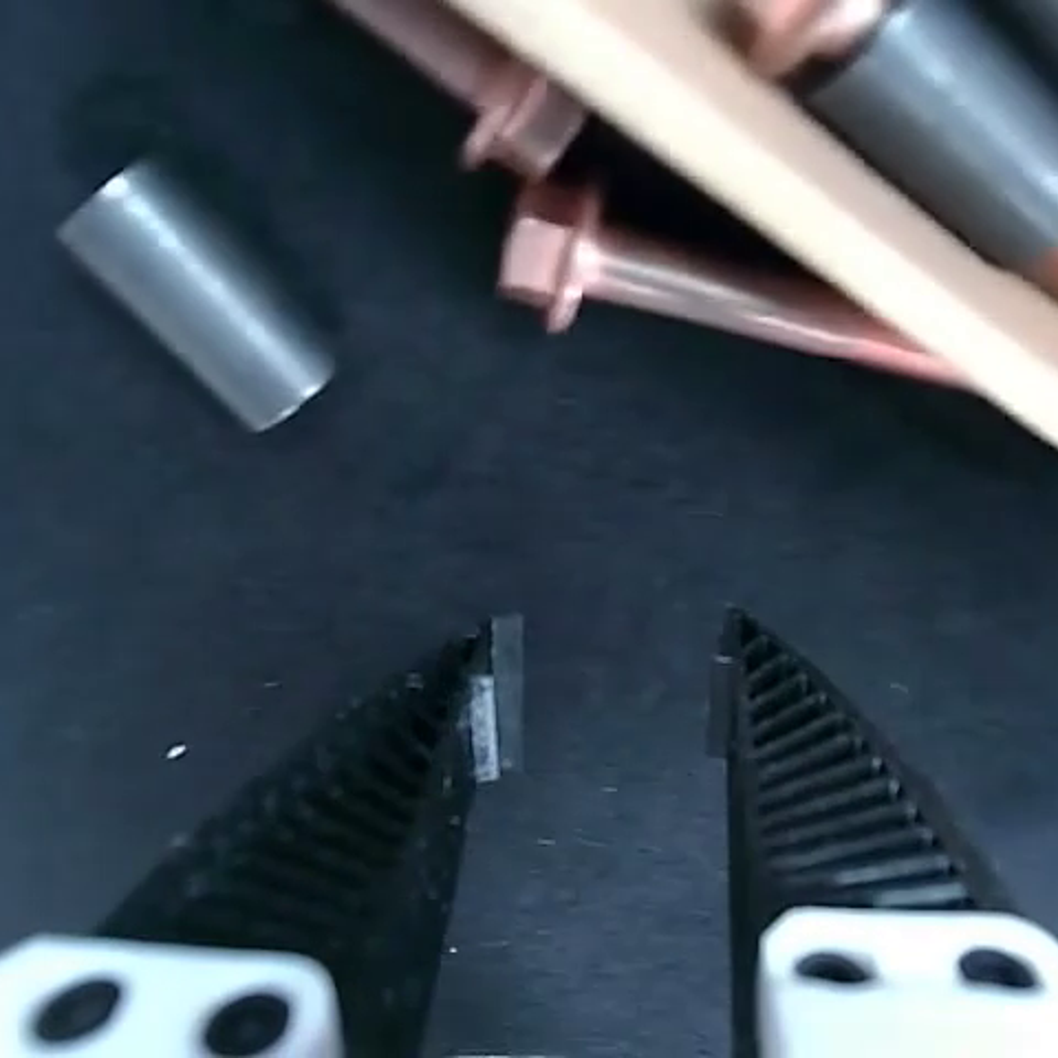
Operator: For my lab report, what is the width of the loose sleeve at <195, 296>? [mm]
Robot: Roughly 17 mm.
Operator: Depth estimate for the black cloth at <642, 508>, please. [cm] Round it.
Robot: Roughly 15 cm.
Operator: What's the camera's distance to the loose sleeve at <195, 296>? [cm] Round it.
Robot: Roughly 14 cm.
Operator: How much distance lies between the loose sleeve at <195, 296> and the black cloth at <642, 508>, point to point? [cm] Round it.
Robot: Roughly 7 cm.
